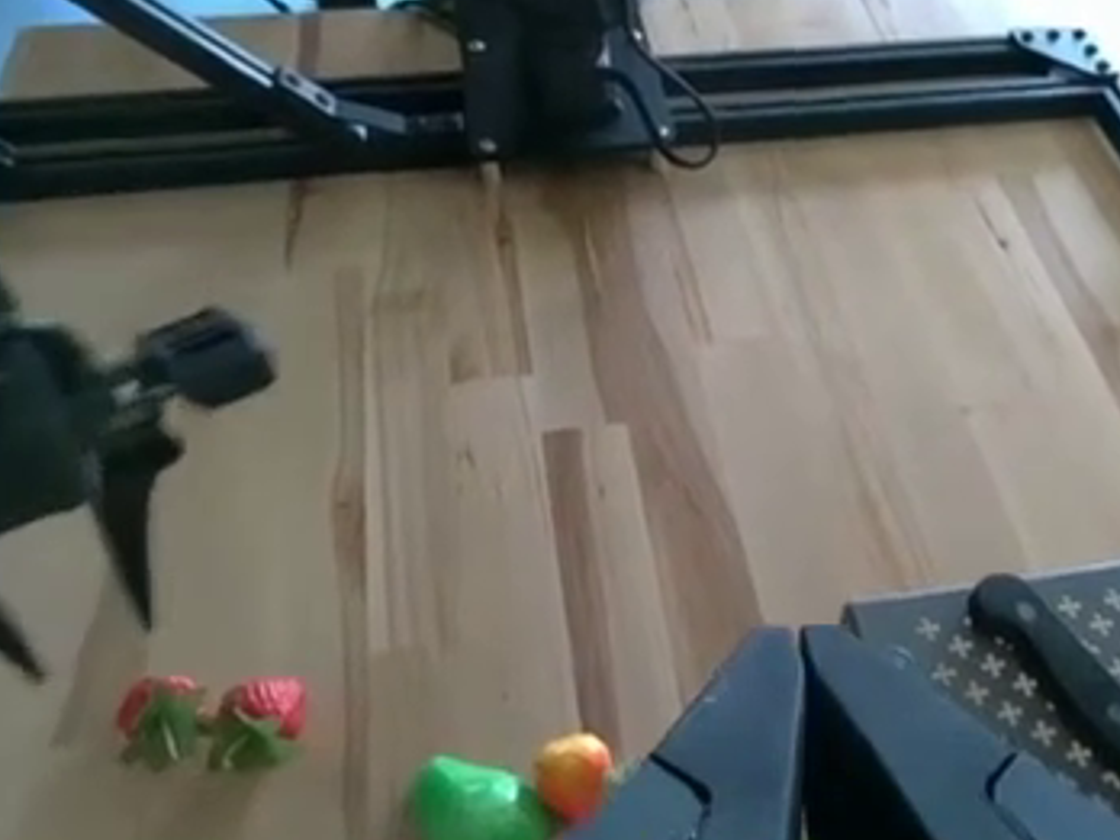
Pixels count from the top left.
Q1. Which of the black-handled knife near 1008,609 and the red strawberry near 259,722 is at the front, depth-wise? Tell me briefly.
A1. The black-handled knife is closest.

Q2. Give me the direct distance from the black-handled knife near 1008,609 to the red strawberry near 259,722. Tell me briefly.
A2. About 28.7 cm apart.

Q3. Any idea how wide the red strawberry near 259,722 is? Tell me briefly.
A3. roughly 3.4 cm

